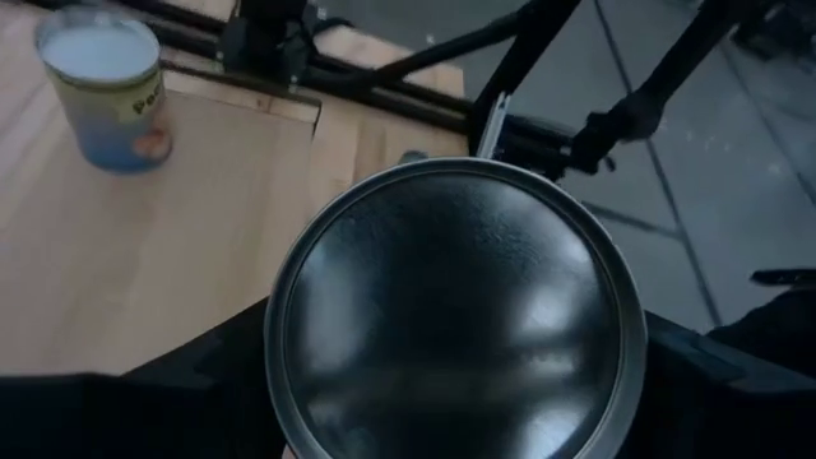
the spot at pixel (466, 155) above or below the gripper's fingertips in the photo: above
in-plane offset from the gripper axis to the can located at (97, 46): left 22 cm, up 8 cm
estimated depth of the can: 27 cm
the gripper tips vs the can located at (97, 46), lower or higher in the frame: lower
